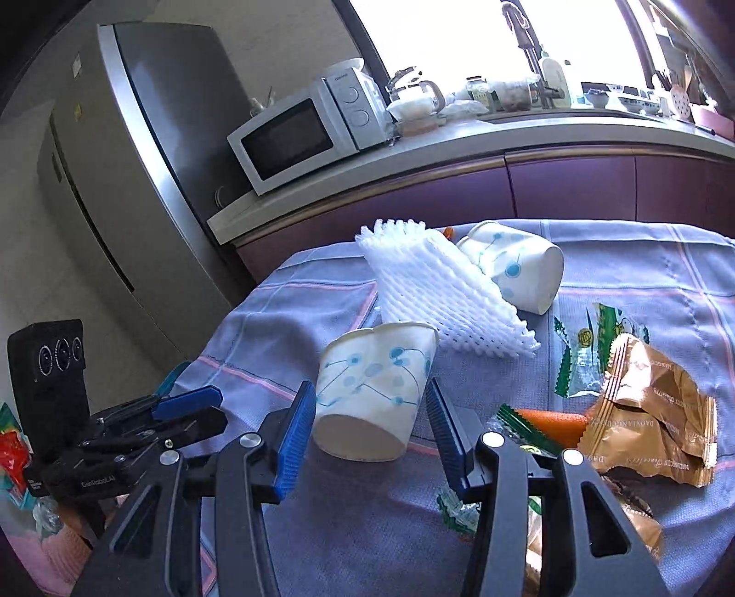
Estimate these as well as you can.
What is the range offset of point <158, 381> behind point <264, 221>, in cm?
59.6 cm.
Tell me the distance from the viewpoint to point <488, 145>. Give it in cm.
44.9 cm.
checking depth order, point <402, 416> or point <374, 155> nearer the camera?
Point <402, 416>.
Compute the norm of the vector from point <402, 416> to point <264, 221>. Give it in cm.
67.0 cm.
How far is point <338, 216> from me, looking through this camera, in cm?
62.2 cm.
